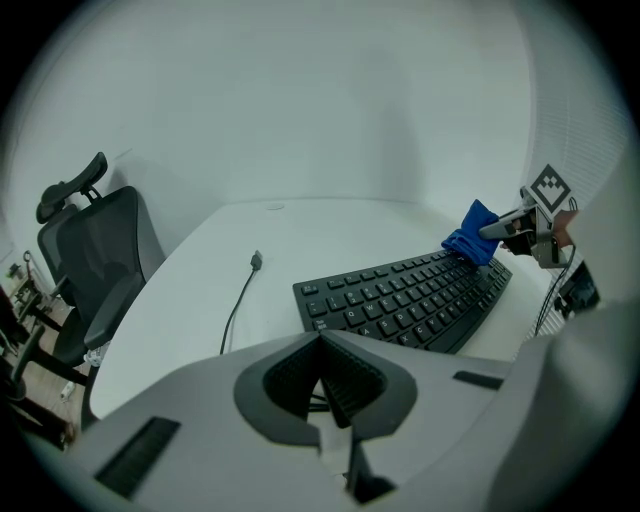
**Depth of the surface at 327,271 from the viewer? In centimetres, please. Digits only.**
21.2

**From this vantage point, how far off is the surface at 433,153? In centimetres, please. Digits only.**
45.3

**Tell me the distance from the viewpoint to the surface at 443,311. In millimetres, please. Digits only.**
129

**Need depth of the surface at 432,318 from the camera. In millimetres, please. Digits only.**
123

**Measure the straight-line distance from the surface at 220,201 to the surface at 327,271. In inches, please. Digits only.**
19.2

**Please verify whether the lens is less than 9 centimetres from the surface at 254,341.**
No.

